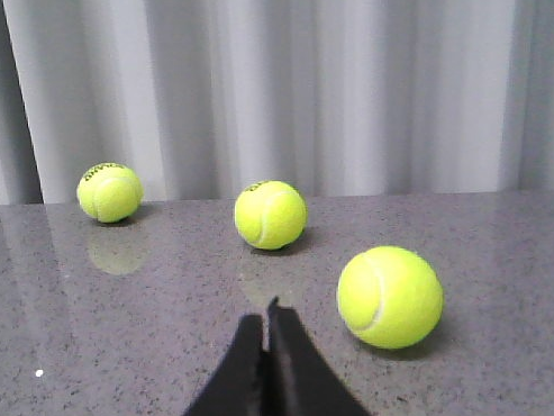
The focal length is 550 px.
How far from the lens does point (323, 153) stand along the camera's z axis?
27.16 inches

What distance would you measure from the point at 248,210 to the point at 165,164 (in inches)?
8.03

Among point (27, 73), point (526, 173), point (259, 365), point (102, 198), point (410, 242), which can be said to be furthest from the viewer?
point (526, 173)

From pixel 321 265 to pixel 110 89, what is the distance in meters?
0.359

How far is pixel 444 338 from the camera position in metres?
0.379

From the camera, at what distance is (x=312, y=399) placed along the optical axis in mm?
80

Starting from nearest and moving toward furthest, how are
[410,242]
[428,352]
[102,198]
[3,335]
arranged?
[428,352] < [3,335] < [410,242] < [102,198]

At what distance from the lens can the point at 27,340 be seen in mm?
403

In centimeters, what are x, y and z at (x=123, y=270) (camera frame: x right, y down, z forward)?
(-14.1, 5.7, 50.2)

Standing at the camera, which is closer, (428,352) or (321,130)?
(428,352)

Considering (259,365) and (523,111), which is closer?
(259,365)

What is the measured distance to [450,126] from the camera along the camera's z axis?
2.177 feet

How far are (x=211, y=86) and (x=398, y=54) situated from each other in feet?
0.727

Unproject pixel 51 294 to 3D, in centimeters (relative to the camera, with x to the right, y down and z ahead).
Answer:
(-19.2, 7.3, 46.7)

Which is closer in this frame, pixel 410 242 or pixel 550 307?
pixel 550 307

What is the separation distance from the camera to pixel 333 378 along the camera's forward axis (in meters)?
0.087

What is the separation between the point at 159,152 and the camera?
660 millimetres

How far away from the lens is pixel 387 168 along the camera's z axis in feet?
2.194

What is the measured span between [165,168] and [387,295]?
1.289 ft

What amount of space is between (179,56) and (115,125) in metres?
0.124

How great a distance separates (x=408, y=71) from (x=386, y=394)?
0.424 m

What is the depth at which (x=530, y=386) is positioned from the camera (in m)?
0.332

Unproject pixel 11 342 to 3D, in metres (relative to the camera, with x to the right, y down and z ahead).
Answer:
(-0.193, 0.098, 0.401)
